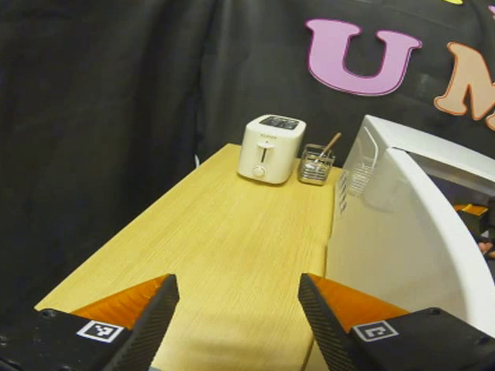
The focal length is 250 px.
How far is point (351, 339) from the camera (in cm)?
6.9
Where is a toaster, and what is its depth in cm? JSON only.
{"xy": [271, 148], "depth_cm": 52.4}
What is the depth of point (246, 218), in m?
0.460
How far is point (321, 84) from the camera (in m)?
0.628
